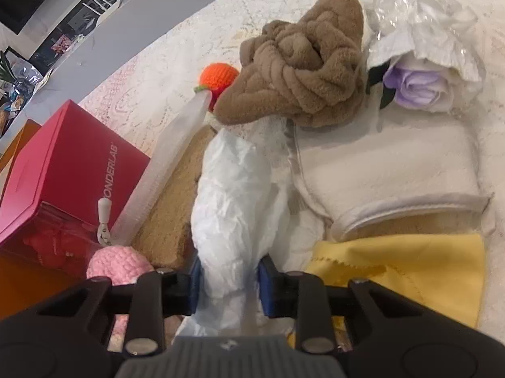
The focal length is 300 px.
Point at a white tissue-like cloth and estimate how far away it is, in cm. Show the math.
Pixel: (240, 210)
Edges: (191, 230), (271, 247)
Apparent size = √((271 - 191)² + (247 - 230)²) = 82 px
Real size ≈ 3.4 cm
Depth = focal length · real size / apparent size = 300 · 3.4 / 82 = 12.4 cm
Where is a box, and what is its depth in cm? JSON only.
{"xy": [75, 161], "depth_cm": 21.4}
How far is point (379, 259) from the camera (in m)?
0.132
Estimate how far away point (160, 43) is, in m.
0.481
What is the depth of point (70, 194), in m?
0.199
